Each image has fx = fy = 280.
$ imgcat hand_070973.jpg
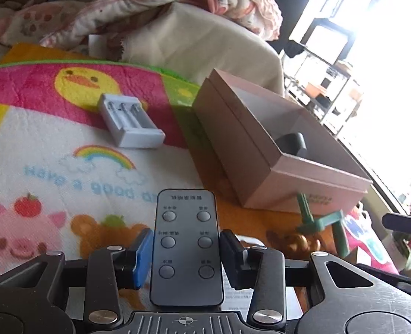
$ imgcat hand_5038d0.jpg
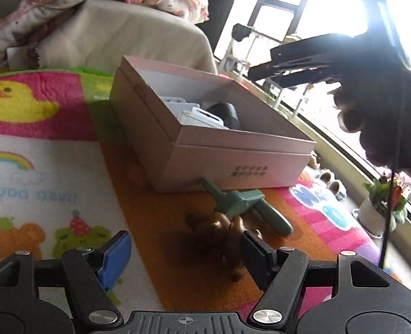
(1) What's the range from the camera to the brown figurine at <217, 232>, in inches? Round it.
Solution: 7 inches
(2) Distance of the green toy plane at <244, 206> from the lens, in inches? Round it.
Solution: 9 inches
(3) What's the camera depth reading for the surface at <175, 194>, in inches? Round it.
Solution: 10 inches
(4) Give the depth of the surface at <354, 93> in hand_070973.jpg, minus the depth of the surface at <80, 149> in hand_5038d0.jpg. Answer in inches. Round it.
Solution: 72 inches
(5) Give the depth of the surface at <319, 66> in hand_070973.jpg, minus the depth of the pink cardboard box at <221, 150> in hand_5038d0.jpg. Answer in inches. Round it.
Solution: 87 inches
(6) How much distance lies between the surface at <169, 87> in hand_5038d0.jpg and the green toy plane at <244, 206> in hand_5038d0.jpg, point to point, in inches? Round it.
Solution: 9 inches
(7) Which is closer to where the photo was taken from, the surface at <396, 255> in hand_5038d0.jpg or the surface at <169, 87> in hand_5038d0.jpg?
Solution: the surface at <169, 87> in hand_5038d0.jpg
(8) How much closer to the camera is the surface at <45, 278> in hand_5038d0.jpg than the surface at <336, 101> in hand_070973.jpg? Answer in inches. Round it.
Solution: 76 inches
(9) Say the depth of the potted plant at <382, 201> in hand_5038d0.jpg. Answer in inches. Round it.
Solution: 57 inches
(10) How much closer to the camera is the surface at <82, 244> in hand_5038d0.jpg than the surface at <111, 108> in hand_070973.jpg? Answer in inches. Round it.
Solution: 4 inches
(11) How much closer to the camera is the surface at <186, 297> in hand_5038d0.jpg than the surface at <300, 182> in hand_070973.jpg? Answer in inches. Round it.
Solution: 4 inches
